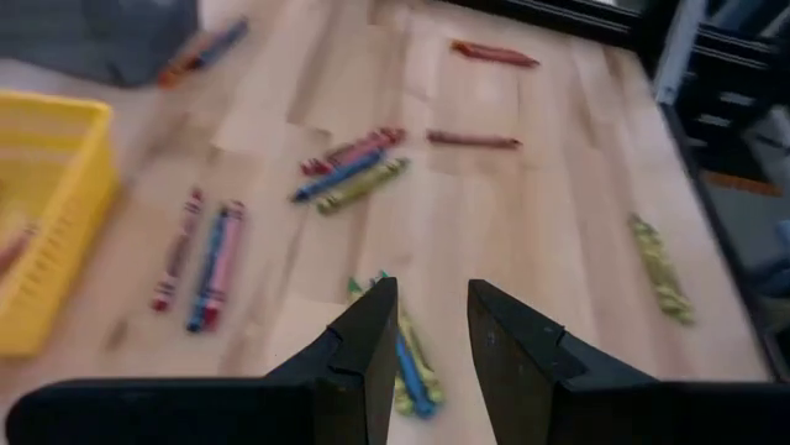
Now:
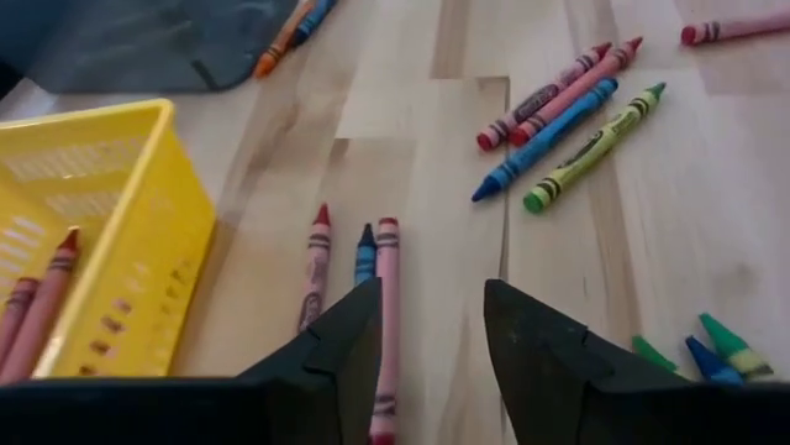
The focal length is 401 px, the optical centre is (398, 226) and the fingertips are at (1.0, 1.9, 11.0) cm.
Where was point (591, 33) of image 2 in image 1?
[384, 118]
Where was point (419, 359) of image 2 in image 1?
[242, 276]
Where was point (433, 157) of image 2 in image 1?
[273, 171]
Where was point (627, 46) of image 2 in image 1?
[396, 132]
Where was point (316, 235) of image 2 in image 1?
[190, 203]
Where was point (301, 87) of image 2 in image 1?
[193, 101]
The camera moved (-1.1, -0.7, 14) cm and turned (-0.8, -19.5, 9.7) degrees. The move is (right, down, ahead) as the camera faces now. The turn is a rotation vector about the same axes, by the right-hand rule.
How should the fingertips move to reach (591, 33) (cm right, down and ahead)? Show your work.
In image 1: (384, 118)
Lens distortion: small
With the camera's turn undone = (384, 118) rotated by (0.8, 19.5, -9.7) degrees = (504, 100)
Shift in x = 504 − 591 = -87 px
Pixels from centre = 504 − 398 = 106 px
Depth = (focal length × move right − pixels from centre × move ahead) ÷ shift = (401 × (-1.1) − 106 × 14) ÷ (-87) = (-441.1 − 1484) ÷ (-87) = -1925.1 ÷ (-87) = 22.1 cm
Right of the camera ≈ 10.8 cm
Down from the camera ≈ -10.7 cm
Offset = (right, down, depth) − fingertips = (10.8, -10.7, 22.1) − (1.0, 1.9, 11.0) = (9.8, -12.6, 11.1) cm
Between the fingers? no
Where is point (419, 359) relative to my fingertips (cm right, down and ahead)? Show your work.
In image 1: (242, 276)
Lens distortion: small
With the camera's turn undone = (242, 276) rotated by (0.8, 19.5, -9.7) degrees = (395, 280)
Shift in y = 280 − 359 = -79 px
Pixels from centre = 280 − 226 = 54 px
Depth = (focal length × move down − pixels from centre × move ahead) ÷ shift = (401 × (-0.7) − 54 × 14) ÷ (-79) = (-280.7 − 756) ÷ (-79) = -1036.7 ÷ (-79) = 13.1 cm
Right of the camera = (x − centre x) × depth ÷ focal length = (419 − 398) × 13.1 ÷ 401 = 0.7 cm
Down from the camera = (y − centre y) × depth ÷ focal length = (359 − 226) × 13.1 ÷ 401 = 4.3 cm
Offset = (right, down, depth) − fingertips = (0.7, 4.3, 13.1) − (1.0, 1.9, 11.0) = (-0.3, 2.4, 2.1) cm
Between the fingers? no
